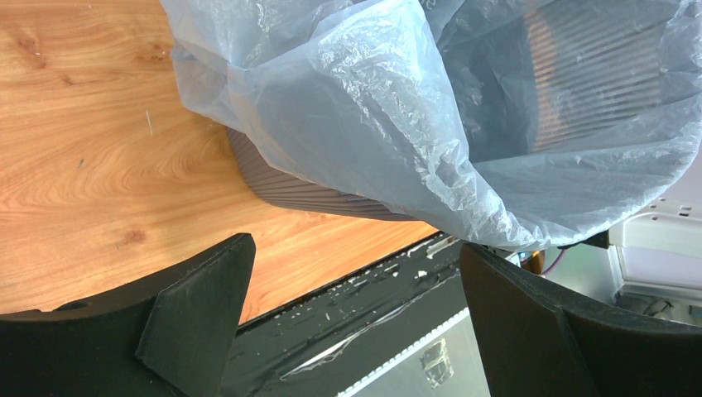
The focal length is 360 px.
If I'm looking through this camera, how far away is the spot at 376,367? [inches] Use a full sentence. The range from the camera to the spot at 376,367 is 17.2 in.
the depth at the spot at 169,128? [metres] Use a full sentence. The camera sees the spot at 169,128 at a depth of 0.334 m.
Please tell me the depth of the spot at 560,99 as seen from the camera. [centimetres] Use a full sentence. From where the picture was taken, the spot at 560,99 is about 26.1 cm away.
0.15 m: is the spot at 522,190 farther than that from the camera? Yes
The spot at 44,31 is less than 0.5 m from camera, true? Yes
